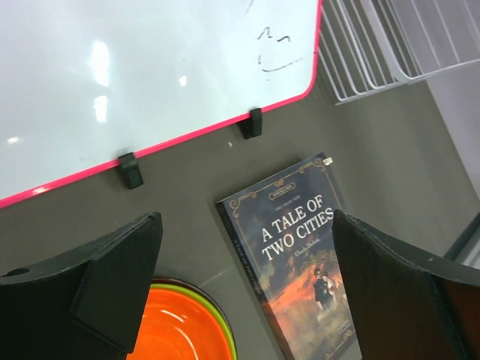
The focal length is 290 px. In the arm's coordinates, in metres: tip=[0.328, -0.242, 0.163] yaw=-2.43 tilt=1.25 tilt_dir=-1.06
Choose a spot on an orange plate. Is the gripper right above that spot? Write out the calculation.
Orange plate: at (178, 330)
Where the gripper would land: (167, 245)
Error right in the image: about 0.009 m
Error up in the image: about -0.070 m
Image right, in the arm's axes = (cos(yaw), sin(yaw)) = (cos(-2.43), sin(-2.43)) = (-0.757, -0.653)
Image up, in the arm's axes = (-sin(yaw), cos(yaw)) = (0.653, -0.757)
Move = error right * image right + error up * image up = 0.009 * (-0.757, -0.653) + (-0.070) * (0.653, -0.757) = (-0.053, 0.047) m
New position = tip + move = (0.328, -0.242) + (-0.053, 0.047) = (0.275, -0.195) m
Length of the move = sqrt((-0.053)^2 + 0.047^2) = 0.071 m
Lined up (within 0.02 m)? 0.071 >= 0.02, so no
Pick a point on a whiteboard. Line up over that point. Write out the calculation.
Whiteboard: at (107, 79)
Where the gripper would land: (167, 245)
Error right in the image: about -0.073 m
Error up in the image: about 0.105 m
Image right, in the arm's axes = (cos(yaw), sin(yaw)) = (cos(-2.43), sin(-2.43)) = (-0.757, -0.653)
Image up, in the arm's axes = (-sin(yaw), cos(yaw)) = (0.653, -0.757)
Move = error right * image right + error up * image up = -0.073 * (-0.757, -0.653) + 0.105 * (0.653, -0.757) = (0.124, -0.032) m
New position = tip + move = (0.328, -0.242) + (0.124, -0.032) = (0.452, -0.274) m
Length of the move = sqrt(0.124^2 + (-0.032)^2) = 0.128 m
Lined up before moving (within 0.02 m)? 0.128 >= 0.02, so no
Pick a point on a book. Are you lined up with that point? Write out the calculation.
Book: at (277, 220)
Where the gripper would land: (167, 245)
Error right in the image: about 0.109 m
Error up in the image: about 0.029 m
Image right, in the arm's axes = (cos(yaw), sin(yaw)) = (cos(-2.43), sin(-2.43)) = (-0.757, -0.653)
Image up, in the arm's axes = (-sin(yaw), cos(yaw)) = (0.653, -0.757)
Move = error right * image right + error up * image up = 0.109 * (-0.757, -0.653) + 0.029 * (0.653, -0.757) = (-0.064, -0.093) m
New position = tip + move = (0.328, -0.242) + (-0.064, -0.093) = (0.264, -0.335) m
Length of the move = sqrt((-0.064)^2 + (-0.093)^2) = 0.113 m
Lined up (within 0.02 m)? 0.113 >= 0.02, so no
